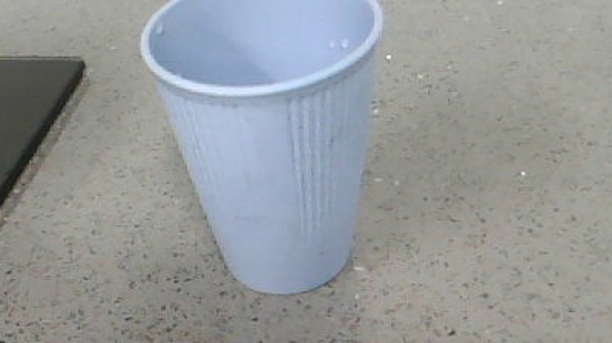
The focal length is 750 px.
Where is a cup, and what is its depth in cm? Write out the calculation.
Pixel: (270, 127)
Edge pixels: (169, 116), (367, 142)
Apparent size = √((367 - 169)² + (142 - 116)²) = 200 px
Actual size ≈ 7.1 cm
Distance = focal length · actual size / apparent size = 750 · 7.1 / 200 = 26.6 cm
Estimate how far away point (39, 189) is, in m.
0.39
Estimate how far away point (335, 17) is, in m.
0.29
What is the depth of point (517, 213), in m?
0.33
